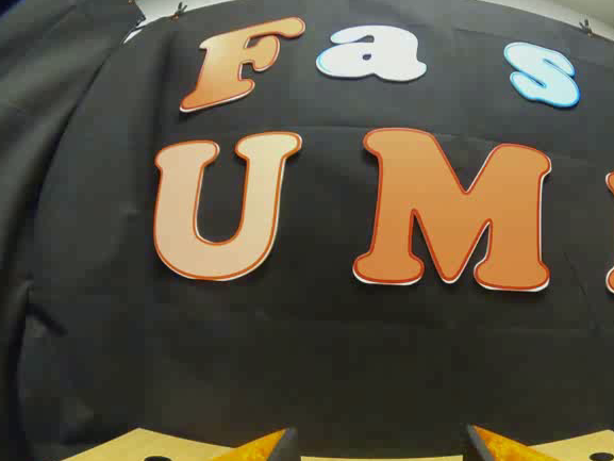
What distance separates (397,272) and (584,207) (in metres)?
0.465

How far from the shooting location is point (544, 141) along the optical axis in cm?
61.5

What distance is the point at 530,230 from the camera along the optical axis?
585 mm

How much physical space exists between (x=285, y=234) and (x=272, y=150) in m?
0.206

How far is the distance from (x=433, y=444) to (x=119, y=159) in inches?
40.01

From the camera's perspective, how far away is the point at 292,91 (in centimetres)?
73.3

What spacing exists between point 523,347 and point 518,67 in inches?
30.19

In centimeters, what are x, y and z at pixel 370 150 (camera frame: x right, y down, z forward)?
(12.1, -18.6, 66.6)

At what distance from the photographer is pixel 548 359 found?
515 millimetres

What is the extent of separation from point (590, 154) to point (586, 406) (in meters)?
0.687

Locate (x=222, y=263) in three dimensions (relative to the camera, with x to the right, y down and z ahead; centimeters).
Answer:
(-17.0, 6.9, 66.7)

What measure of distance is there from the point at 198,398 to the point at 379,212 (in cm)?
58.4

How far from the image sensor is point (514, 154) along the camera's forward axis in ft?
2.046

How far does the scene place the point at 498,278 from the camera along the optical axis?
0.579 m

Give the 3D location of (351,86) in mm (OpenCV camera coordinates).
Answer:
(81, -373, 708)

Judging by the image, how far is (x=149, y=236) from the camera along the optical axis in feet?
2.341

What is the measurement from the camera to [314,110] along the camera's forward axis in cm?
71.3

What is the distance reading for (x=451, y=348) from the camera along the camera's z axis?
568mm
